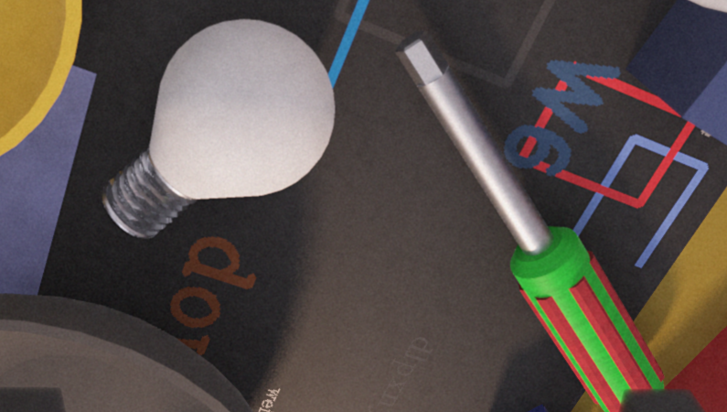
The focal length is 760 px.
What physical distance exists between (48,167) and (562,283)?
13.5 centimetres

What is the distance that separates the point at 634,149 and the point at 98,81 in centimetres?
13.8

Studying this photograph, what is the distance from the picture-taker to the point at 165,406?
0.227m

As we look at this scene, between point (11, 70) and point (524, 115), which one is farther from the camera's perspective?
point (524, 115)

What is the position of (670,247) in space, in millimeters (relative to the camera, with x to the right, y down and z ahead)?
(86, 12, 212)

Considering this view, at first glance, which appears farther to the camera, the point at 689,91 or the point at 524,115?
the point at 524,115

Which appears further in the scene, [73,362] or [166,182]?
[73,362]

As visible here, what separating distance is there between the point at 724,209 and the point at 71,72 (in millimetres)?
175

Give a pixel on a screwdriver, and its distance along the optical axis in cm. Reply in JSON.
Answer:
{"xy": [541, 249], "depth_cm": 19.4}

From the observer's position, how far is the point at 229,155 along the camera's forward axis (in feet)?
0.504

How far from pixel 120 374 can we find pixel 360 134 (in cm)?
10.1

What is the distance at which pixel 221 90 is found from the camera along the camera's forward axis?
15.0cm

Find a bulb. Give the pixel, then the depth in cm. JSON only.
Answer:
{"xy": [226, 124], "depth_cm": 15.1}

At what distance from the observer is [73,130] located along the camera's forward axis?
0.191 metres

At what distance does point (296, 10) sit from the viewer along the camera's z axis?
179 mm

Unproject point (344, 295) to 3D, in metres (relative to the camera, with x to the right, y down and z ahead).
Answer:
(-0.005, 0.026, 0.216)

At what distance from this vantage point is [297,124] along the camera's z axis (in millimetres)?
155

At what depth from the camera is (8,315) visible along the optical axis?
6.53 inches

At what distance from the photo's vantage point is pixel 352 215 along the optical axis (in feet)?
0.671
